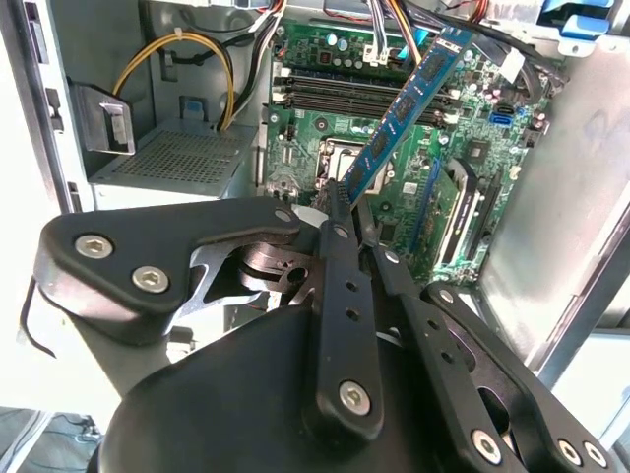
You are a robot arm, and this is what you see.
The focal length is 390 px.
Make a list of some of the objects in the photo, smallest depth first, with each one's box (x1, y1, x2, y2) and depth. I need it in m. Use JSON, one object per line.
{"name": "yellow cable", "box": [388, 0, 421, 65], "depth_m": 0.262}
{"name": "yellow cable", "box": [113, 32, 234, 130], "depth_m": 0.275}
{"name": "green expansion card", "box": [264, 21, 549, 285], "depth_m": 0.345}

